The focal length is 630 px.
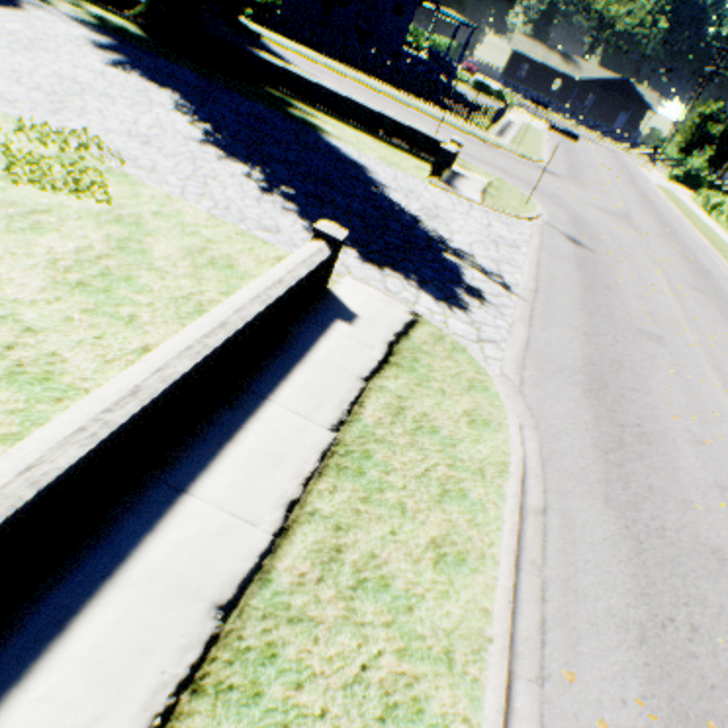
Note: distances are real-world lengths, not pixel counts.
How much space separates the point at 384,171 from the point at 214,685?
1674cm

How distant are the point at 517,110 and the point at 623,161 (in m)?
10.8

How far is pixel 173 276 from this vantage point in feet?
27.4

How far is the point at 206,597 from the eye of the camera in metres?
4.26

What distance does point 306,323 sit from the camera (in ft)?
27.7

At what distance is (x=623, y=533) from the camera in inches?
287

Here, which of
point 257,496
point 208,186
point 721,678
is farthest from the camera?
point 208,186

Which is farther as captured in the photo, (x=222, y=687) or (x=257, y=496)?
(x=257, y=496)

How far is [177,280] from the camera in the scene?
27.2 feet

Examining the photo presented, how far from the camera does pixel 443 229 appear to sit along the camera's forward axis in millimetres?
15474

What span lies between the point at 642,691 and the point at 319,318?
18.9 feet

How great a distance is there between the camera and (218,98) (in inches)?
718

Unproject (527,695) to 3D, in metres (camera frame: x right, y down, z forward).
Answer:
(1.29, 2.63, 4.77)

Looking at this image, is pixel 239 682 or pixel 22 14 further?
pixel 22 14

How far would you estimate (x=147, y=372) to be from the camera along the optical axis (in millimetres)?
4947

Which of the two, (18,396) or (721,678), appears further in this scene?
(721,678)

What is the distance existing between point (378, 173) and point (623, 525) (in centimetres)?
1318

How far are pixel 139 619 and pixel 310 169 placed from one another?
13.3m

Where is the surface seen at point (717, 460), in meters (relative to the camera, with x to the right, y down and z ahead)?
(5.60, 1.58, 10.13)

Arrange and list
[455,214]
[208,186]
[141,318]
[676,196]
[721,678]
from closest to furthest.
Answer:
1. [721,678]
2. [141,318]
3. [208,186]
4. [455,214]
5. [676,196]

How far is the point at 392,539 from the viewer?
552 centimetres

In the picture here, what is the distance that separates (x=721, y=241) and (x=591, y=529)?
3381 centimetres

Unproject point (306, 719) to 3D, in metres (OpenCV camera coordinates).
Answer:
(-0.37, 2.27, 3.78)
